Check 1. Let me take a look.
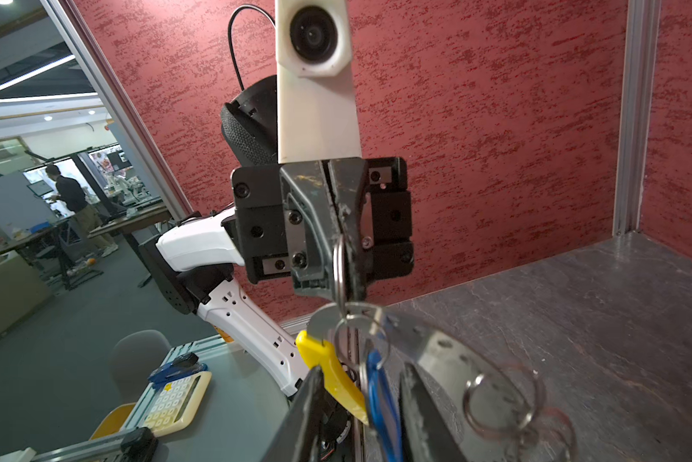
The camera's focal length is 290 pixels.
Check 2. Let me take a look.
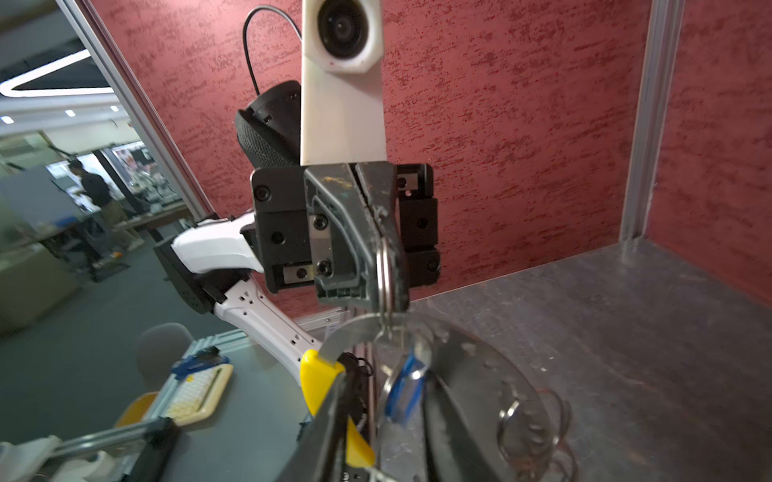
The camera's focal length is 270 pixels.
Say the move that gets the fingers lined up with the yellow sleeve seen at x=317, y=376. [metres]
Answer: 0.021 metres to the left, 0.004 metres up
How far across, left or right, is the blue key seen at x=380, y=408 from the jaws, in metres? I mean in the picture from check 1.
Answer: 0.007 metres to the right
